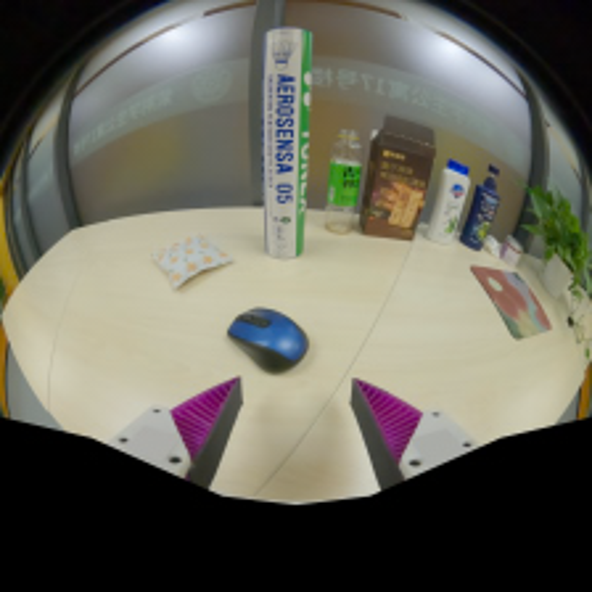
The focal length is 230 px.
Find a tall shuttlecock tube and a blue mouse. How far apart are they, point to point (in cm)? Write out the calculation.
Tall shuttlecock tube: at (284, 138), depth: about 24.8 cm
Blue mouse: at (265, 336), depth: about 22.6 cm
Difference in the image plane: about 24.3 cm
Depth difference = 24.8 - 22.6 = 2.2 cm
Total distance = sqrt(difference in the image plane^2 + depth difference^2) = sqrt(24.3^2 + 2.2^2) = 24.4 cm
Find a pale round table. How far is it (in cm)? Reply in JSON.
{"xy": [107, 305], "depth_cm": 28.8}
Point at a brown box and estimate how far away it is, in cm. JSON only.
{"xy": [400, 181], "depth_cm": 36.2}
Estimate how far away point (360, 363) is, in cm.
24.1
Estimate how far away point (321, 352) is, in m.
0.252
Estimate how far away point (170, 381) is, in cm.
21.2
